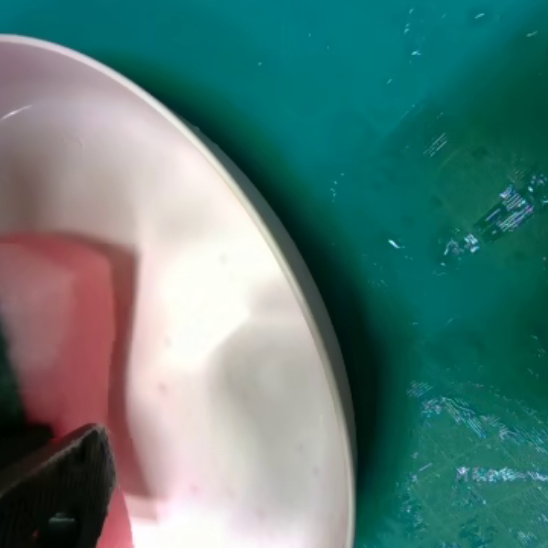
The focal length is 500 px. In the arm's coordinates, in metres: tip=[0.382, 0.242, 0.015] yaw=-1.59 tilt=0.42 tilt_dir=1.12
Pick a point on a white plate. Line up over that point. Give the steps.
White plate: pixel (22, 143)
Going straight down, the gripper lands at: (382, 401)
Offset right in the picture: about -0.112 m
Offset up in the picture: about 0.057 m
Picture right, in the arm's axes = (cos(yaw), sin(yaw)) = (cos(-1.59), sin(-1.59)) = (-0.019, -1.000)
Picture up, in the arm's axes = (-sin(yaw), cos(yaw)) = (1.000, -0.019)
Move = offset right * picture right + offset up * picture up = -0.112 * (-0.019, -1.000) + 0.057 * (1.000, -0.019) = (0.059, 0.111) m
Target = tip + move = (0.382, 0.242) + (0.059, 0.111) = (0.441, 0.353) m
Length of the move = sqrt(0.059^2 + 0.111^2) = 0.126 m
Lined up already (within 0.02 m)? 0.126 >= 0.02, so no
